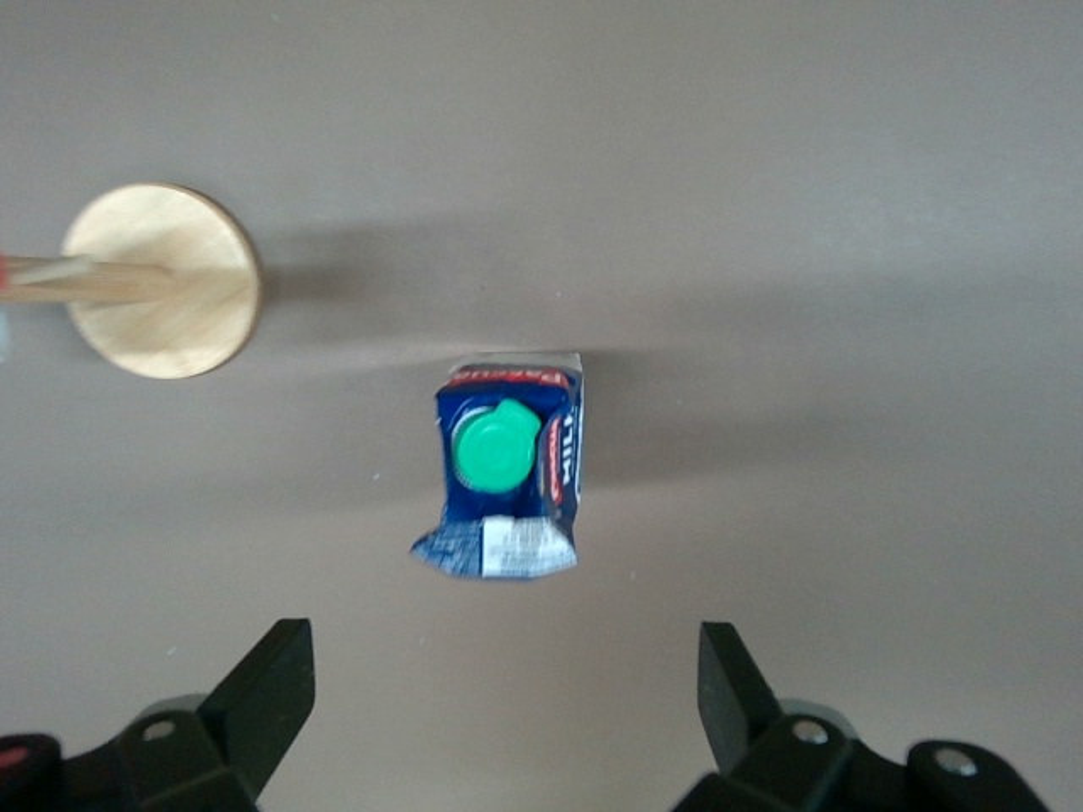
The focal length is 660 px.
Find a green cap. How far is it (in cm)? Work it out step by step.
Pixel: (494, 440)
Edge pixels: (485, 490), (502, 401)
Size in the image = √((502 − 485)² + (490 − 401)²) = 91 px
Physical size ≈ 3.5 cm
Depth = focal length × physical size ÷ size in the image = 660 × 3.5 ÷ 91 = 25.4 cm
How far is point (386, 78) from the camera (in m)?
0.407
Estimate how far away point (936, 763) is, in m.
0.095
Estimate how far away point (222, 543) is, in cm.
46.5
